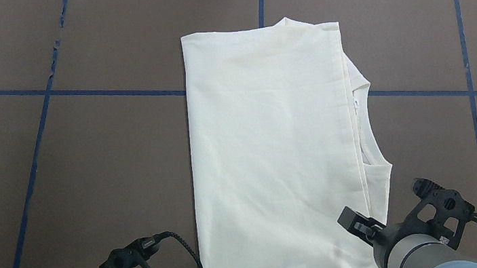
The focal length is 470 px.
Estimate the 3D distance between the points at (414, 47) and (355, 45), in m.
0.12
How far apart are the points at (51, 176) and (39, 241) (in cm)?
11.4
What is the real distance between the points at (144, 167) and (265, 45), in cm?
32.1
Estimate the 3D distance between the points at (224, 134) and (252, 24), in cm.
24.7
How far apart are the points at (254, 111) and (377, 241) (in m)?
0.36
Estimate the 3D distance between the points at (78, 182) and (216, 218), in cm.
25.5
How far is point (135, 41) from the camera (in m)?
0.93
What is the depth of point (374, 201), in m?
0.82
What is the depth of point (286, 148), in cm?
85.3
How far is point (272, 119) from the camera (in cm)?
86.7
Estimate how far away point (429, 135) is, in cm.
87.0
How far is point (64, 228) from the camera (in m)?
0.80
